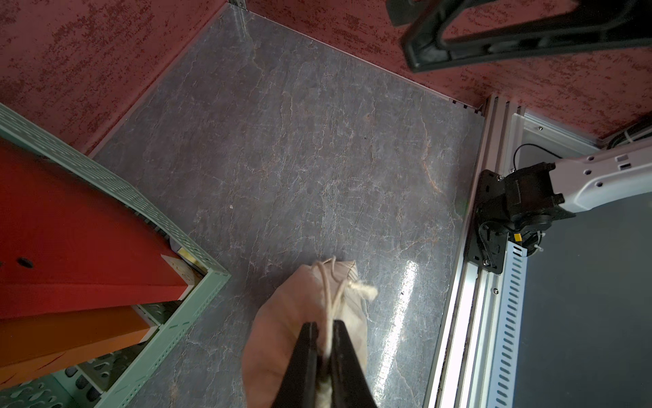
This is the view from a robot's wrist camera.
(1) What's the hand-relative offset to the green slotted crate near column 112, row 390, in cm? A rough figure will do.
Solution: 24 cm to the left, 21 cm down, 8 cm forward
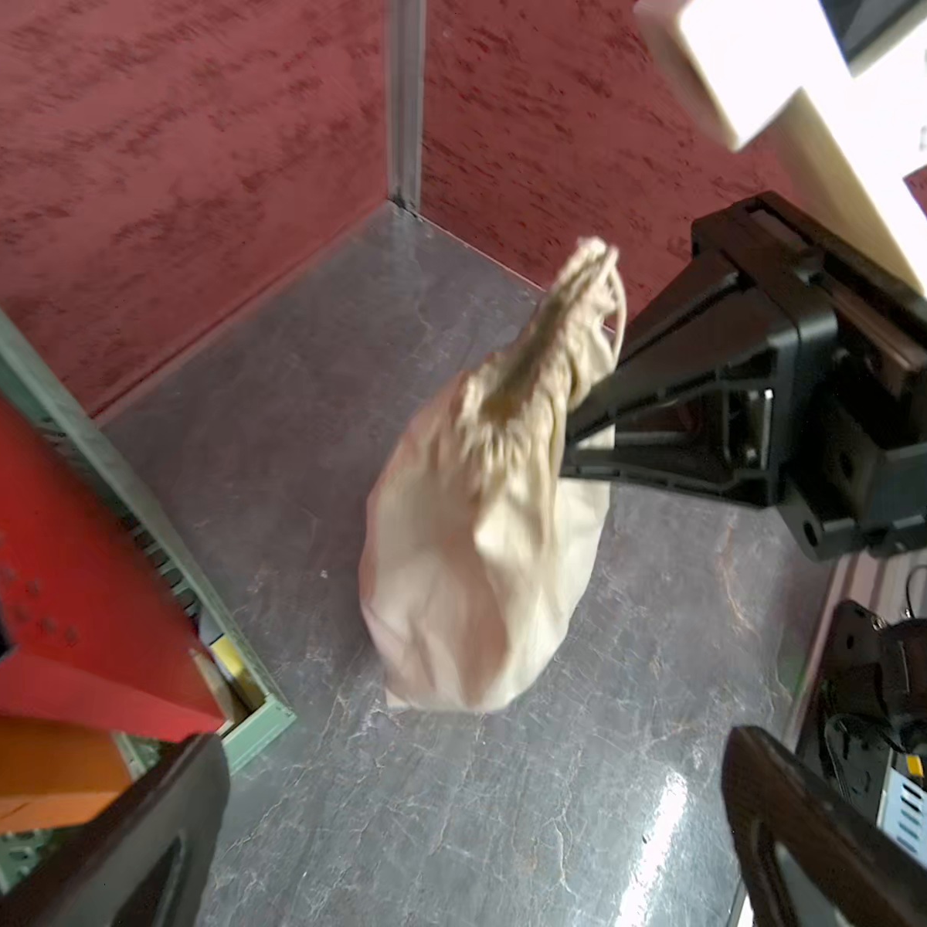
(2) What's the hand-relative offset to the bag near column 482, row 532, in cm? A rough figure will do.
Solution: 0 cm to the right, 1 cm up, 6 cm forward
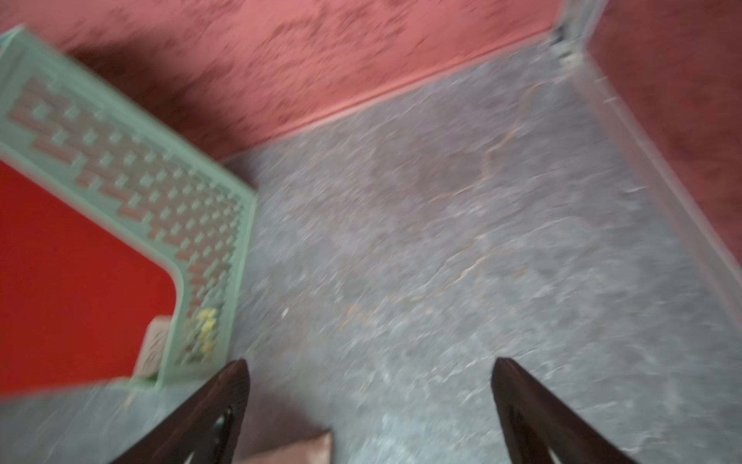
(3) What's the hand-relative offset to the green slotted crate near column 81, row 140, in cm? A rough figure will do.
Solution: 25 cm to the left, 5 cm up, 17 cm forward
